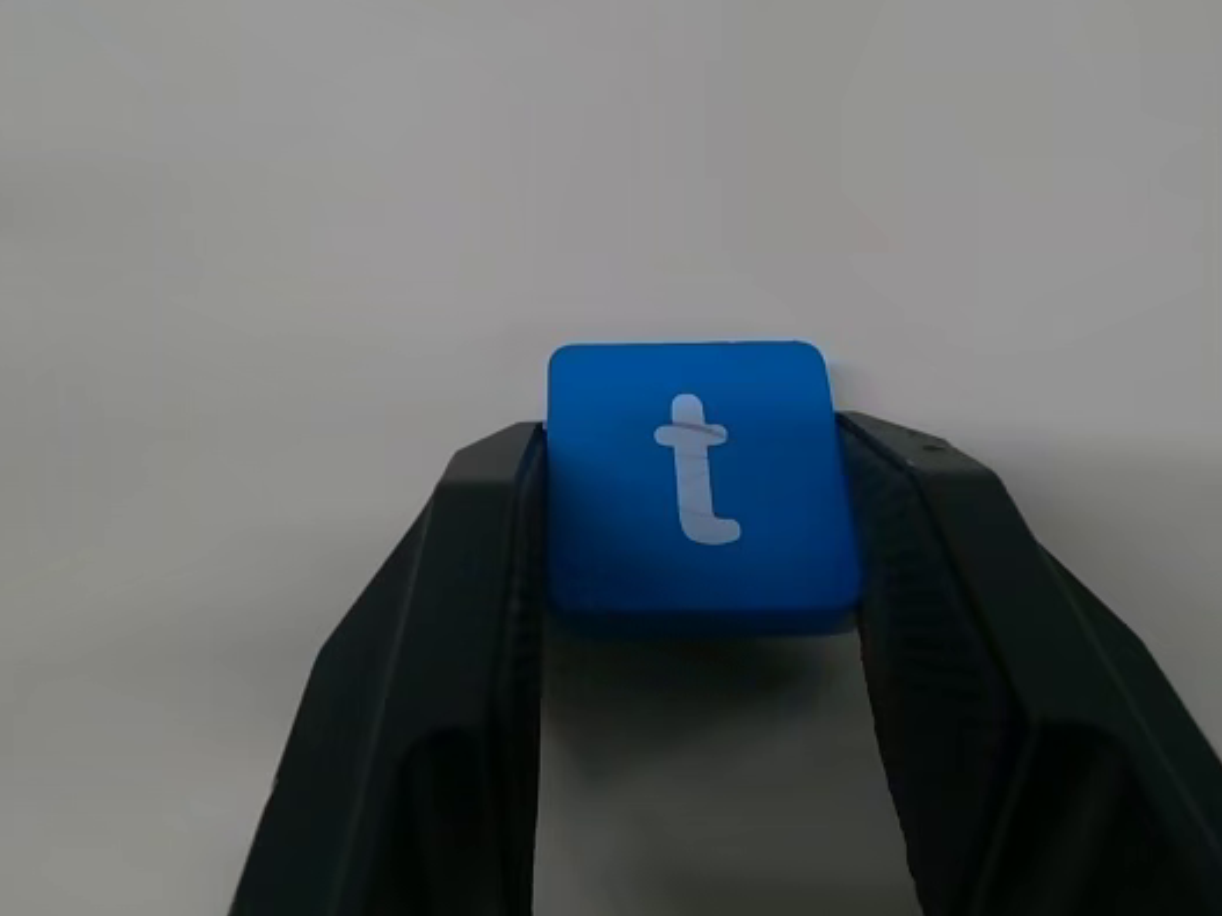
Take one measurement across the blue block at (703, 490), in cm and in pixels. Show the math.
Real span ≈ 3.1 cm
Endpoints: (703, 344), (703, 631)
Span in pixels = 631 - 344 = 287 px
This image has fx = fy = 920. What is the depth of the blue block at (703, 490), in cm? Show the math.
Distance = focal length · real span / span in pixels = 920 · 3.1 / 287 = 9.9 cm
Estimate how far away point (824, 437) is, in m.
0.096
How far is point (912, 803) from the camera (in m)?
0.073
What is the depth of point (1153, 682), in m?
0.062
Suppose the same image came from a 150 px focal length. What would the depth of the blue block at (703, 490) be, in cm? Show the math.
Distance = focal length · real span / span in pixels = 150 · 3.1 / 287 = 1.6 cm
